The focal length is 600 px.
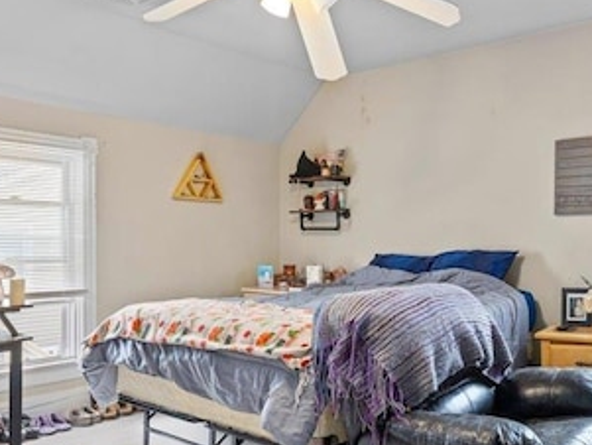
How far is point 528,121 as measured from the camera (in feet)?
14.0

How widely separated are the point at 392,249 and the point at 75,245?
96.3 inches

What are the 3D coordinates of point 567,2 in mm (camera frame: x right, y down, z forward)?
(1757, -1419, 3739)

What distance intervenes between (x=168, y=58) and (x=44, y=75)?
0.84 m

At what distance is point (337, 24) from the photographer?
14.9ft

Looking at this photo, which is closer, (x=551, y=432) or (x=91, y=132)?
(x=551, y=432)

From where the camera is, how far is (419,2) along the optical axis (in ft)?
8.55

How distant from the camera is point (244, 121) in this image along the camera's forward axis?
5736 millimetres

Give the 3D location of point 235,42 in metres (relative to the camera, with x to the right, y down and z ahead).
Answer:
(-0.42, -1.37, 4.94)

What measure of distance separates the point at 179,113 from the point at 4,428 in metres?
2.67

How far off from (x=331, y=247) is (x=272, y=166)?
1.05 meters

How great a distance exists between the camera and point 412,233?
16.3ft

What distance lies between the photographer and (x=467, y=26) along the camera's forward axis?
4280 mm

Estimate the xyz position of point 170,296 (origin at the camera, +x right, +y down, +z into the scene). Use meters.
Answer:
(-1.02, 0.64, 5.38)

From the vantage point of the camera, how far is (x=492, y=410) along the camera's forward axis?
2.58 m

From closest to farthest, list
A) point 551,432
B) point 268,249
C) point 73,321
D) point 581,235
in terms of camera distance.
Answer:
point 551,432 → point 581,235 → point 73,321 → point 268,249

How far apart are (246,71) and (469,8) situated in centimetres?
205

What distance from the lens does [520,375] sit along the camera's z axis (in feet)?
8.64

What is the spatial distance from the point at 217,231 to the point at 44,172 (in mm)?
1463

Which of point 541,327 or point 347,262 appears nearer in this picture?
point 541,327

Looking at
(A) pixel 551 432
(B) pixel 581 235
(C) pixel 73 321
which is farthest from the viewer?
(C) pixel 73 321

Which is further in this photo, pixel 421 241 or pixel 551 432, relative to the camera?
pixel 421 241

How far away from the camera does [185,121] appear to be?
17.9ft
